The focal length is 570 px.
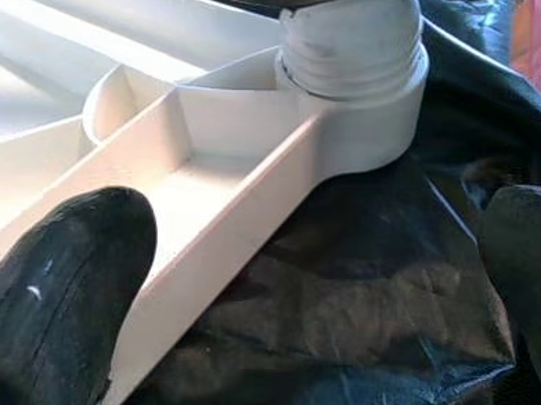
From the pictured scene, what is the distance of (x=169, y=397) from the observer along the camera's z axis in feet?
0.470

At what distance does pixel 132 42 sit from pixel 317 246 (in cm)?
13.8

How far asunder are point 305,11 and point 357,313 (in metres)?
0.084

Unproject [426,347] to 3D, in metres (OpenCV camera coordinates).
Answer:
(0.041, 0.038, 0.152)

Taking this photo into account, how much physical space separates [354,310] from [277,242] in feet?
0.101

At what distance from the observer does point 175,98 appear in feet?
0.596

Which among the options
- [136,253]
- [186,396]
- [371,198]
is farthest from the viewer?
[371,198]

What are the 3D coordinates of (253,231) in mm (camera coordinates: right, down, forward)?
(-5, 8, 160)

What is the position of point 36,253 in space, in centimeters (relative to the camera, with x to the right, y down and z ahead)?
(-2.9, 0.6, 7.1)

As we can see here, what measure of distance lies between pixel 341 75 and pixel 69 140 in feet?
0.288

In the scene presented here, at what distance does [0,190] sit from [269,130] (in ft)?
0.286

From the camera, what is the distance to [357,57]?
0.513ft

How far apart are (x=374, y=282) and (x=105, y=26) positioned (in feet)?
0.573

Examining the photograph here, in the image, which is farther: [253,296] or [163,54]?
[163,54]

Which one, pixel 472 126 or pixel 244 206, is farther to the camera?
pixel 472 126

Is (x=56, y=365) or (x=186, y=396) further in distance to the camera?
(x=186, y=396)

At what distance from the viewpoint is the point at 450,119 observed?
0.648ft

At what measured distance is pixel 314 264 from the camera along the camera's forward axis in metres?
0.165

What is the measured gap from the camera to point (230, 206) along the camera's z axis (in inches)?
5.66

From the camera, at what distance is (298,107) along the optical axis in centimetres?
17.2

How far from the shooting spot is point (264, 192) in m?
0.156

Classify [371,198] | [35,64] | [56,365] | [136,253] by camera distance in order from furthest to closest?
[35,64], [371,198], [136,253], [56,365]

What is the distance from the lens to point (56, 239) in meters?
0.074
